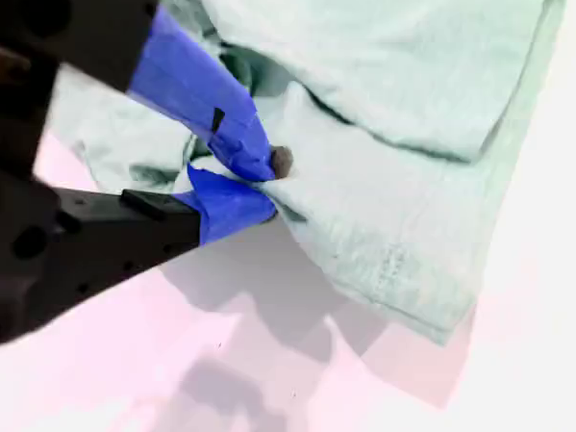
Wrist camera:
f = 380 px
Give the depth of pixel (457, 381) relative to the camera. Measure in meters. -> 0.159 meters
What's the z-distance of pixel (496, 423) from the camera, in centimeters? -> 15.0 centimeters
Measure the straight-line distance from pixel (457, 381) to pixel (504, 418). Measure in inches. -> 0.8 inches
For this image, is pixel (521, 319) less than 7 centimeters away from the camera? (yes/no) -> no
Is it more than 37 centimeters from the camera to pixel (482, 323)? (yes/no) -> no
